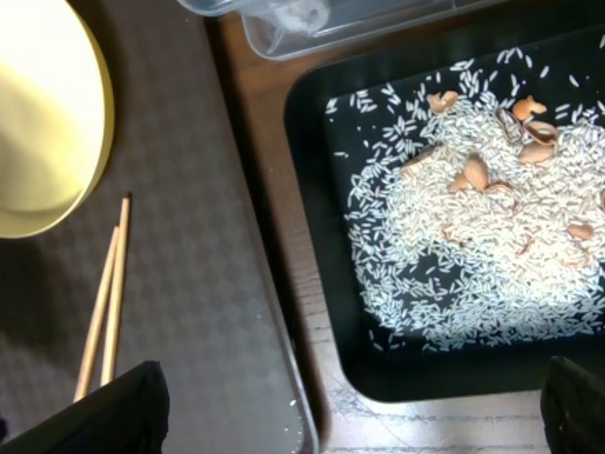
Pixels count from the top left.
From what the wrist cam shows, up or down to be dead-on the yellow plate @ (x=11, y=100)?
Answer: Up.
Would you need to slide right to line up with the yellow plate? Write 1 for yes and 0 for no.
Answer: 0
Would the hand remain short of the yellow plate following a 20 inches forward move along its axis? Write 1 for yes and 0 for no.
Answer: 0
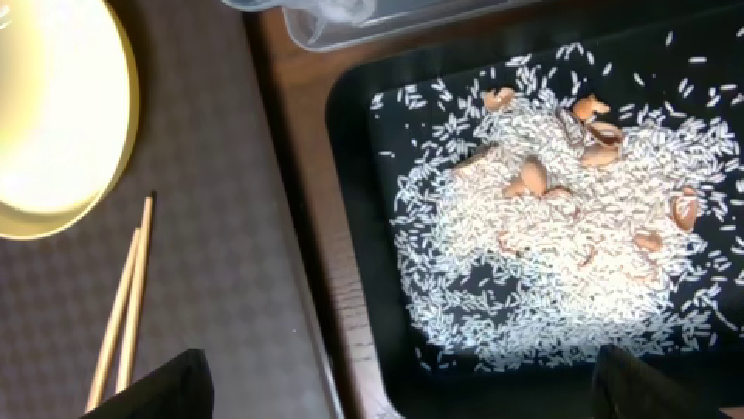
From what the wrist cam shows, up or down to be dead-on the yellow plate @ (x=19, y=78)?
Answer: Up.
Would you need to slide right to line up with the yellow plate? Write 1 for yes and 0 for no.
Answer: 0
Would the hand remain short of the yellow plate following a 23 inches forward move along its axis? Write 1 for yes and 0 for no.
Answer: 0
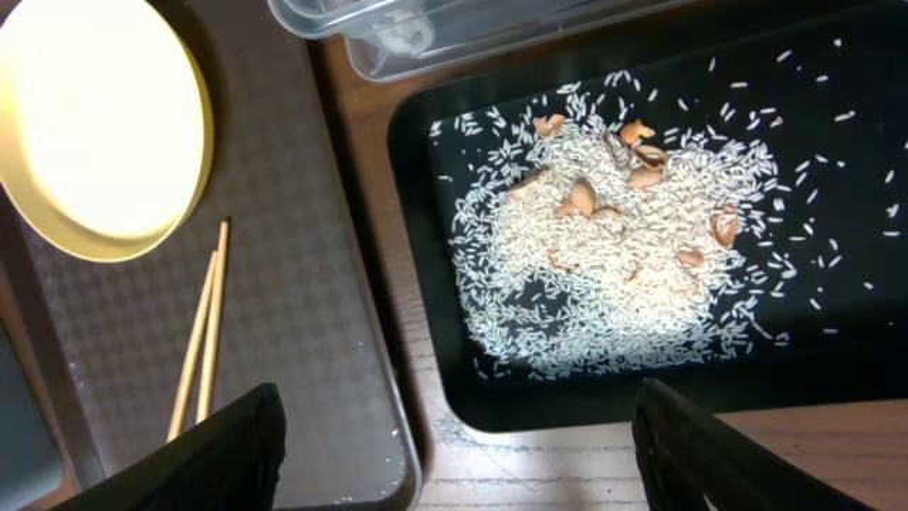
From what the wrist cam shows, up or down to be dead-on the yellow plate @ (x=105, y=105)?
Answer: Up.
Would you need to slide right to line up with the black tray @ (x=830, y=368)? Write 1 for yes and 0 for no.
Answer: 1
Would the hand remain short of the yellow plate following a 20 inches forward move along its axis? Write 1 for yes and 0 for no.
Answer: 0
